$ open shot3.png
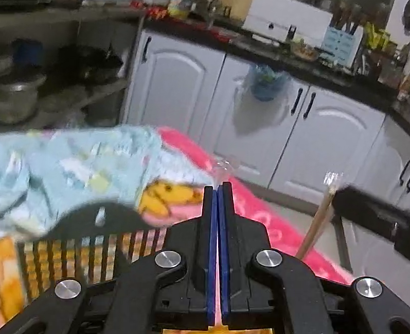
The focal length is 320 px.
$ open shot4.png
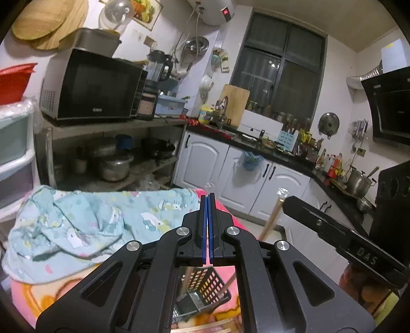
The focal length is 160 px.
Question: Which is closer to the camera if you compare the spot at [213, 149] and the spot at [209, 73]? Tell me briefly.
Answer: That would be the spot at [213, 149].

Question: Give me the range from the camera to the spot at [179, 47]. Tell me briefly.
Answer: It's roughly 1.293 metres from the lens.

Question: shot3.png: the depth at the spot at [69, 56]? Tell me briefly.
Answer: The depth is 1.286 metres.

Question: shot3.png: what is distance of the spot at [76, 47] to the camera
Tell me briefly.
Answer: It's about 1.380 metres away.

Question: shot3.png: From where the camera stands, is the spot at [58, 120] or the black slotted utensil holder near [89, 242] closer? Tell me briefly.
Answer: That would be the black slotted utensil holder near [89, 242].

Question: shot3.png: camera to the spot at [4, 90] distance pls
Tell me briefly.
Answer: Around 0.756 metres.

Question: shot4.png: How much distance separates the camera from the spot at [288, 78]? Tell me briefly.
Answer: Looks like 1.616 metres.

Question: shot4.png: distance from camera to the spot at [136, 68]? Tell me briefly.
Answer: 0.582 metres from the camera.

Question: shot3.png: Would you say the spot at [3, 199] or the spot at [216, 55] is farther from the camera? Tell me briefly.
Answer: It would be the spot at [216, 55].

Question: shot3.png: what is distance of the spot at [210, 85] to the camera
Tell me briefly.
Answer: The depth is 1.456 metres.

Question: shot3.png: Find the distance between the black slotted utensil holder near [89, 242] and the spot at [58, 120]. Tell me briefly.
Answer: Around 0.904 metres.

